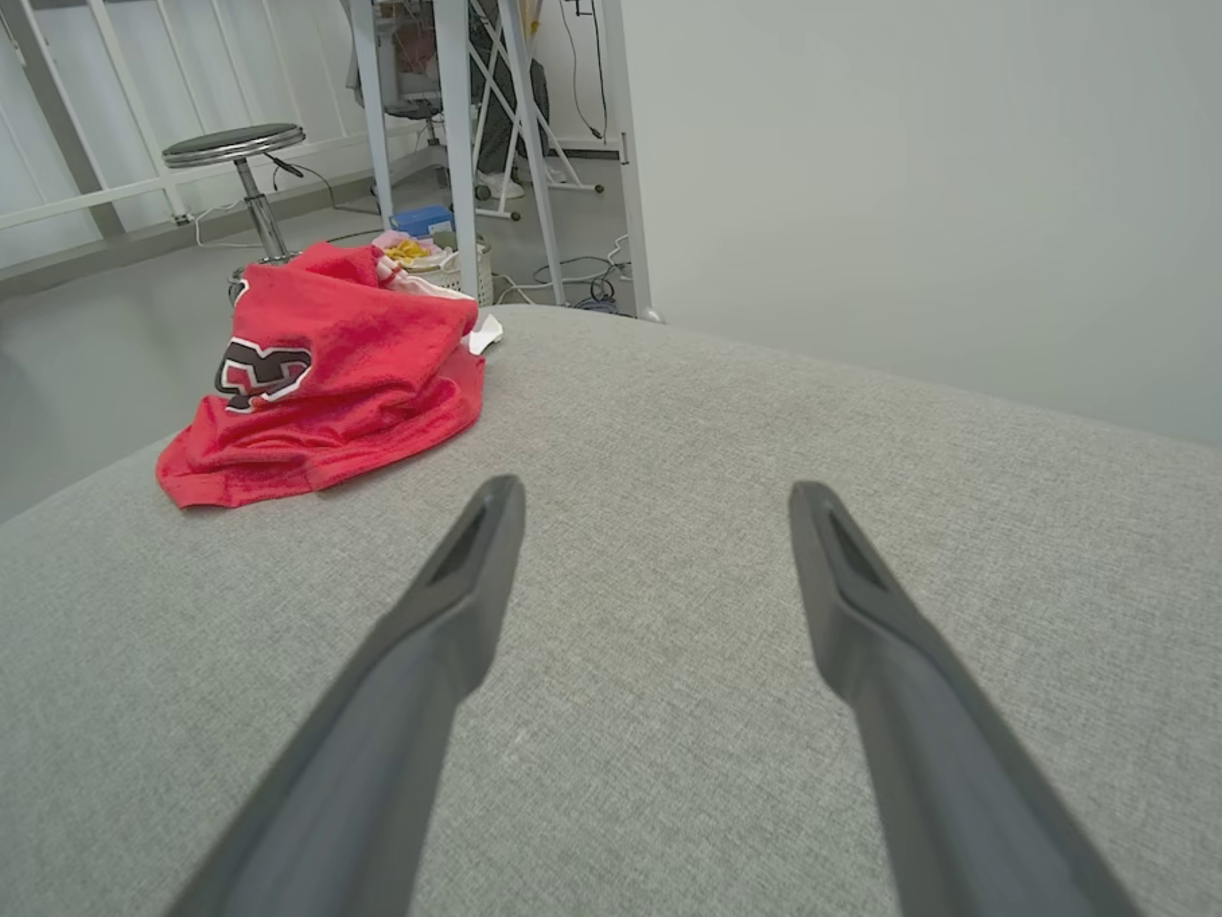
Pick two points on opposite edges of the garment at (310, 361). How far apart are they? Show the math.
Physical size ≈ 12.9 cm
Edges: (290, 261), (336, 483)
Size in pixels = √((336 − 290)² + (483 − 261)²) = 227 px
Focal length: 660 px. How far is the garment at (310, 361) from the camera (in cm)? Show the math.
Depth = focal length × physical size / size in pixels = 660 × 12.9 / 227 = 37.5 cm
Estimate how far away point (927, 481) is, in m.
0.30
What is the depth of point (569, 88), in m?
2.75
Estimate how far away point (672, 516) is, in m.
0.30
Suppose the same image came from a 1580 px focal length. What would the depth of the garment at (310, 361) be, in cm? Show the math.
Depth = focal length × physical size / size in pixels = 1580 × 12.9 / 227 = 89.8 cm
